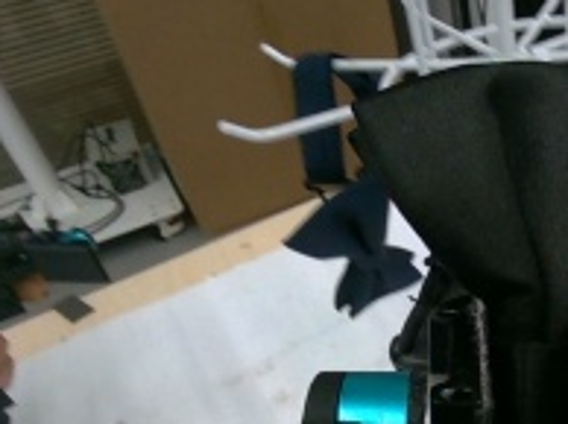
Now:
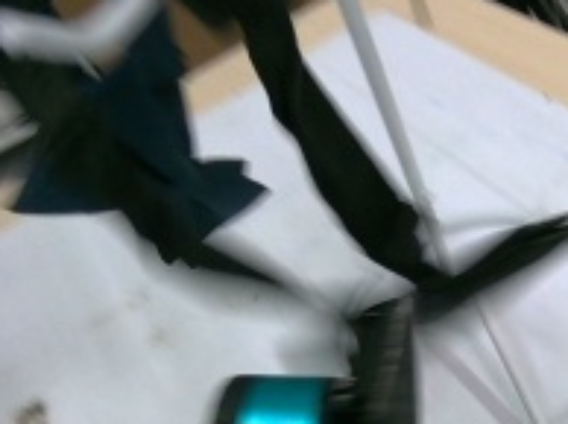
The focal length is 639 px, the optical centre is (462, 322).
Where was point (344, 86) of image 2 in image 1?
hidden
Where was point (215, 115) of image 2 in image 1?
hidden
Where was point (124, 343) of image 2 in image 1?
[252, 401]
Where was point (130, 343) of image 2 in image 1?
[258, 401]
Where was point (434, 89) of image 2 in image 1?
hidden
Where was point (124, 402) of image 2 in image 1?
out of view
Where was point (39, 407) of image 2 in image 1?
out of view
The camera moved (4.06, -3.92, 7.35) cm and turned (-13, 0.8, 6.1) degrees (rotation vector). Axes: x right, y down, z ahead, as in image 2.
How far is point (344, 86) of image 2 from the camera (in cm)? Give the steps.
In image 1: hidden, so can't triangulate
Depth by eye ≈ 44.5 cm
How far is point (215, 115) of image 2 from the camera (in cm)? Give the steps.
In image 1: hidden, so can't triangulate
Depth by eye ≈ 45.6 cm
